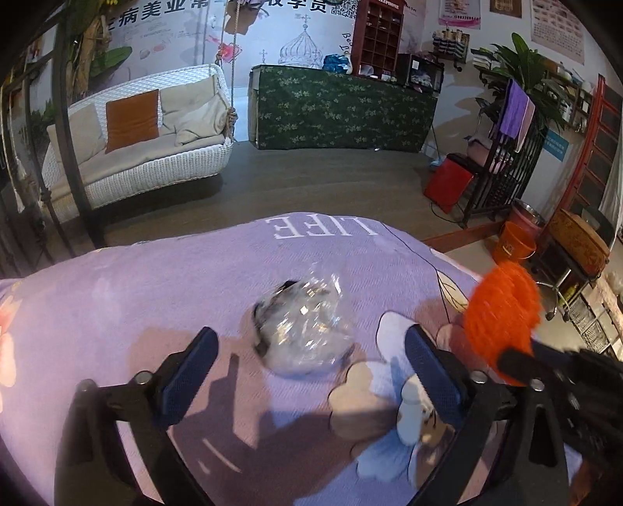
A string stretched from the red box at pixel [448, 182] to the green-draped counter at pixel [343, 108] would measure 43.4 inches.
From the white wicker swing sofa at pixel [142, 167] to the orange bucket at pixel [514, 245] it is 81.1 inches.
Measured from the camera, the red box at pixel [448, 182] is 51.4 inches away.
